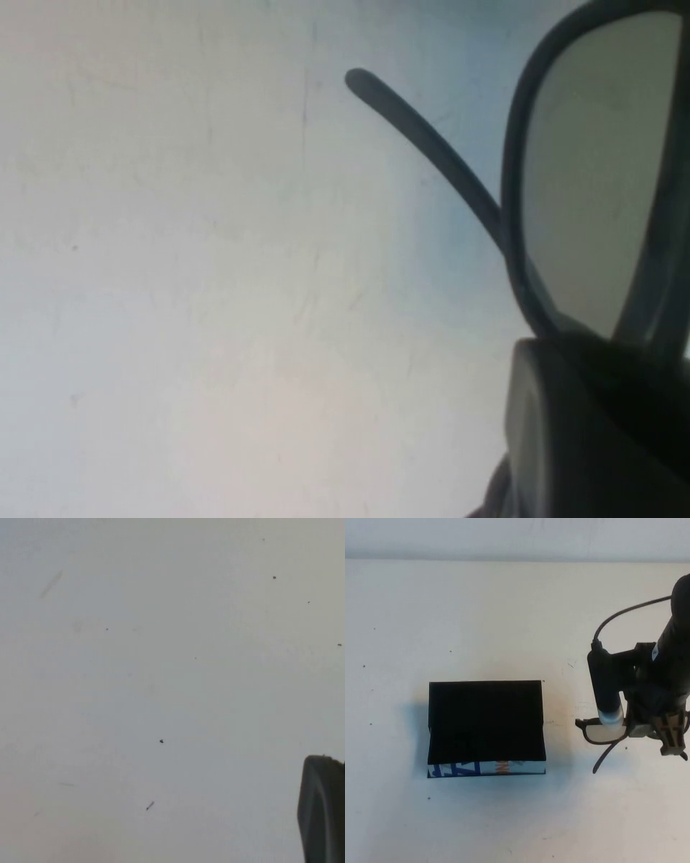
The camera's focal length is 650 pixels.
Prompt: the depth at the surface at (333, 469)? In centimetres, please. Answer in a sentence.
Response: The camera is separated from the surface at (333, 469) by 22.1 centimetres.

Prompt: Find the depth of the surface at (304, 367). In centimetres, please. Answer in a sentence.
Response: The surface at (304, 367) is at a depth of 20.7 centimetres.

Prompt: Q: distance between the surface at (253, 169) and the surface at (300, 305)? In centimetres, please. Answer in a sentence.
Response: distance from the surface at (253, 169) to the surface at (300, 305) is roughly 4.4 centimetres

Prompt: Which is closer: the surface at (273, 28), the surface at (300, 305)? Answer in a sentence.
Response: Of the surface at (273, 28) and the surface at (300, 305), the camera is closer to the surface at (273, 28).

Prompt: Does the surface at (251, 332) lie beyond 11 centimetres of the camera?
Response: yep

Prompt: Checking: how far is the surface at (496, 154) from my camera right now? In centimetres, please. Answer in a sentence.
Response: From the viewpoint of this photo, the surface at (496, 154) is 19.1 centimetres away.

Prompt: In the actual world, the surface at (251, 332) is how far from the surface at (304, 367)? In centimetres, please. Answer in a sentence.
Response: distance from the surface at (251, 332) to the surface at (304, 367) is roughly 2.1 centimetres

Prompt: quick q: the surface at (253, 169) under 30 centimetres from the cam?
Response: yep

